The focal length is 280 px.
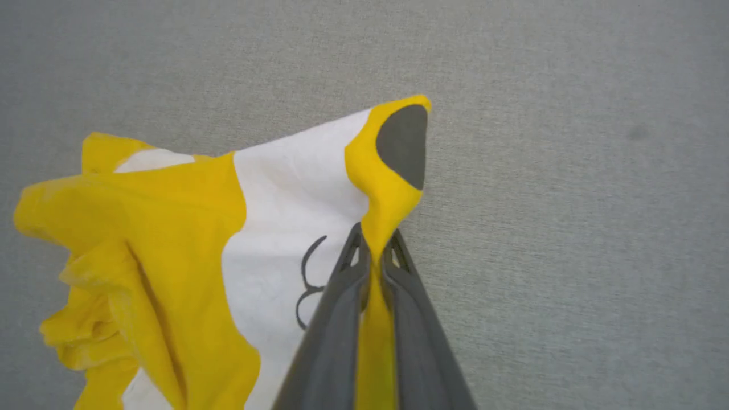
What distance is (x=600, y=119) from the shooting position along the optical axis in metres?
0.187

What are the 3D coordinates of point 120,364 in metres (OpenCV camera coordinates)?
(-0.138, 0.091, 0.153)

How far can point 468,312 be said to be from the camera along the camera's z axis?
0.155 metres

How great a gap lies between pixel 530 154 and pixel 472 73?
0.239ft

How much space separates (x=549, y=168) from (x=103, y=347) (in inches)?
11.27

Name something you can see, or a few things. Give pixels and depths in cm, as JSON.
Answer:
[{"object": "garment", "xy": [171, 228], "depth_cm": 15.1}]

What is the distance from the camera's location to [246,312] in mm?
148

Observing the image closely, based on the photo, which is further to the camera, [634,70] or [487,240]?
[634,70]

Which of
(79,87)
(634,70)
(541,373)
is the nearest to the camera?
(541,373)

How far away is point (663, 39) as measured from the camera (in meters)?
0.212

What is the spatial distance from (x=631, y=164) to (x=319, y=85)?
218 mm

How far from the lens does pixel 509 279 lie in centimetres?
15.9

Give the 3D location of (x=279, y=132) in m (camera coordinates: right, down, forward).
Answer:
(-0.059, -0.050, 0.196)

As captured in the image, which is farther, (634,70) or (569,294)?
(634,70)

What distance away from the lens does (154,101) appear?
213 millimetres

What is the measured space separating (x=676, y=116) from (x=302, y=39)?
11.16 inches

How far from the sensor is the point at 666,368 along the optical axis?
144 mm

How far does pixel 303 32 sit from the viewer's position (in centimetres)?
22.6
